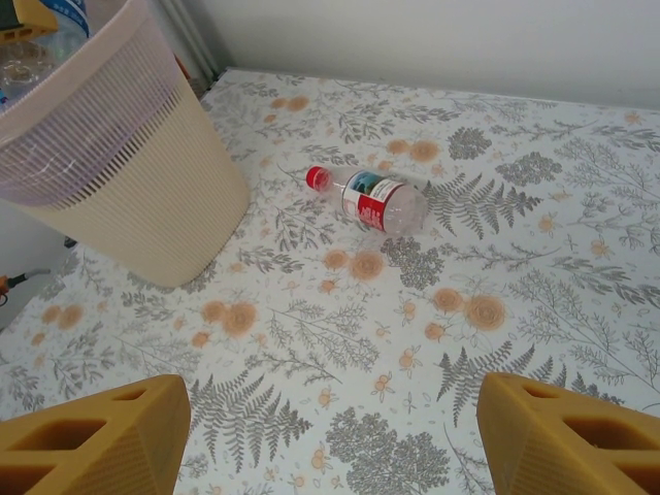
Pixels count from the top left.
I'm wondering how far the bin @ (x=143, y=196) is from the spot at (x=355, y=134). 330 millimetres
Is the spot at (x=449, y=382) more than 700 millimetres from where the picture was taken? no
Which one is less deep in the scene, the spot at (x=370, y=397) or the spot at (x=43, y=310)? the spot at (x=370, y=397)
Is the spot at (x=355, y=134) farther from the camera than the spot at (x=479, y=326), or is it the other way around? the spot at (x=355, y=134)
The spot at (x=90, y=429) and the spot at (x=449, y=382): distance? 384 millimetres
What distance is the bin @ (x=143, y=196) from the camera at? 442 millimetres
